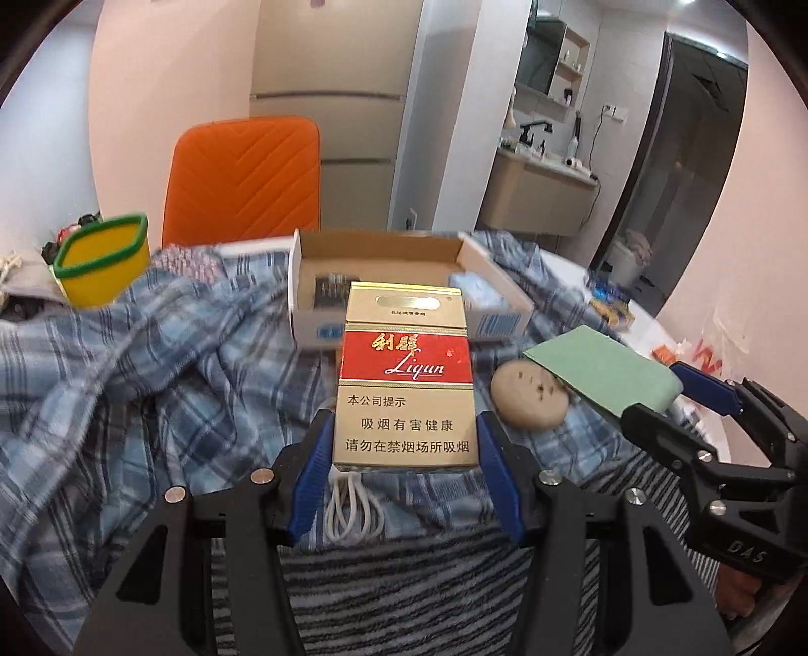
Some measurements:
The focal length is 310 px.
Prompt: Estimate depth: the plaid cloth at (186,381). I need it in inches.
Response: 8.4 inches

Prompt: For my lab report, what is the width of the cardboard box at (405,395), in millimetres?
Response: 55 millimetres

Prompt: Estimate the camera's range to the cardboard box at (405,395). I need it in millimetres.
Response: 122 millimetres

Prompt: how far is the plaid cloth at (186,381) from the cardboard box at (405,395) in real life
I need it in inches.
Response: 8.1 inches

